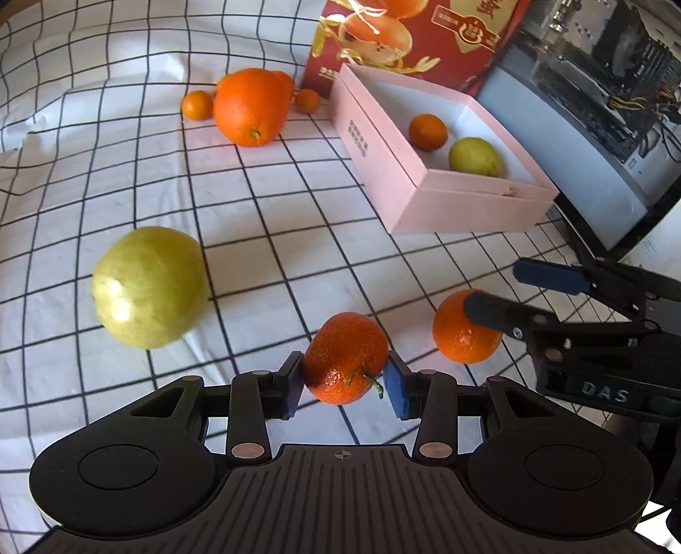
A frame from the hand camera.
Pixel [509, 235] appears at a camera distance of 31.0 centimeters.
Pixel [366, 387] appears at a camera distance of 12.3 centimeters.
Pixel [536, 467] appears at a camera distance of 4.9 centimeters.
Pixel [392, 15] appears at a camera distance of 26.3 centimeters.
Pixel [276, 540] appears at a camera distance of 3.7 centimeters.
